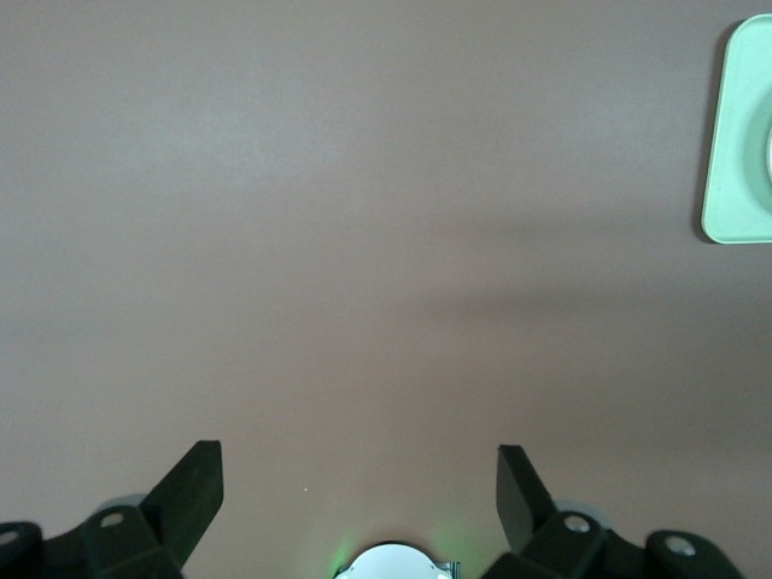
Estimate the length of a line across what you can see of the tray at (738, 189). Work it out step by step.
Actual span ≈ 25.3 cm
Edges: (737, 30), (737, 243)
Span in pixels = 243 - 30 = 213 px
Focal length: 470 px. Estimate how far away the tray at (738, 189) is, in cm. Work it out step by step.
Depth = focal length · actual span / span in pixels = 470 · 25.3 / 213 = 55.8 cm
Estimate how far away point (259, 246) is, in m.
0.61
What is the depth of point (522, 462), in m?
0.14
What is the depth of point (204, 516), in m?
0.14
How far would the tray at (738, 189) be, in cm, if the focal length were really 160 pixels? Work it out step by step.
Depth = focal length · actual span / span in pixels = 160 · 25.3 / 213 = 19.0 cm
